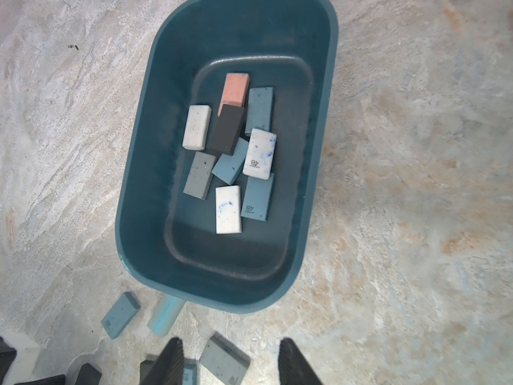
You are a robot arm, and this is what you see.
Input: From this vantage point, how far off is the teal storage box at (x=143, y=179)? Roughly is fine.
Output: 23 centimetres
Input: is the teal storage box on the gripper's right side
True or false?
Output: False
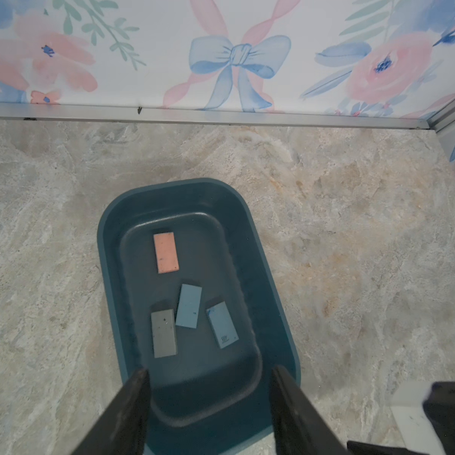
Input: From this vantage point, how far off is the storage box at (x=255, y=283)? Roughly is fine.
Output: 30 centimetres
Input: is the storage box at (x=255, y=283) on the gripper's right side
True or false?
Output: True
